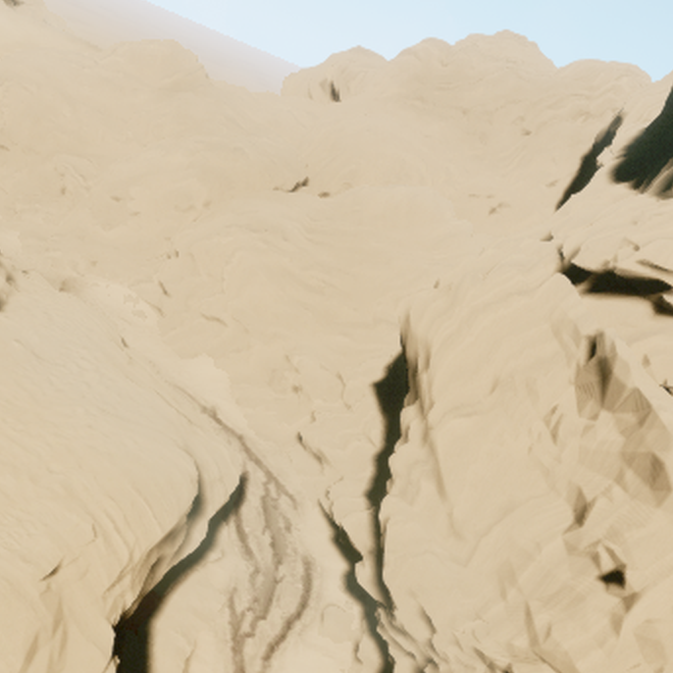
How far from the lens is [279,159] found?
1906 inches

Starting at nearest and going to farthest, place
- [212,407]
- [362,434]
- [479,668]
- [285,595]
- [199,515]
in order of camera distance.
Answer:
[479,668] → [199,515] → [285,595] → [362,434] → [212,407]

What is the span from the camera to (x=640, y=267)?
20375mm

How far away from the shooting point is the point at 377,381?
3554 centimetres

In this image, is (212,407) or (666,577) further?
(212,407)

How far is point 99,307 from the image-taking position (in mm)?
43647

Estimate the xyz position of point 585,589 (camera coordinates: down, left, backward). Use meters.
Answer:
(7.12, -6.94, -17.47)

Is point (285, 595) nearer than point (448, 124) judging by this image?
Yes

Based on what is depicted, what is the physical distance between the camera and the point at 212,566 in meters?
28.4

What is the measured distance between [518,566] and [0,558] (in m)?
15.3

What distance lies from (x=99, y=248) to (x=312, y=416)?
22.4 meters

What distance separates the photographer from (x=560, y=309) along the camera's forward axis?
21091 mm

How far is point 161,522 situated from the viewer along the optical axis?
2118 centimetres

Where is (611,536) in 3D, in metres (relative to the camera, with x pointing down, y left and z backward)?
(5.56, -7.55, -17.34)

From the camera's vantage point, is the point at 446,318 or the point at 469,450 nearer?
the point at 469,450

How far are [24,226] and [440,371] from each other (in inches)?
1522

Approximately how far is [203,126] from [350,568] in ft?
117

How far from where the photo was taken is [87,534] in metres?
18.1

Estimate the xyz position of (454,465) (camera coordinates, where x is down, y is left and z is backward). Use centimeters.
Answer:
(461, -411, -2205)

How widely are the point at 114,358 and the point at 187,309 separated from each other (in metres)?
15.9

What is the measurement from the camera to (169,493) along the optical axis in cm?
2167

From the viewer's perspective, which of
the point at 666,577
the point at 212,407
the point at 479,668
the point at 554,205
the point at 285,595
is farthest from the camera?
the point at 554,205

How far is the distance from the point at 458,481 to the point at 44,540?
13.5m
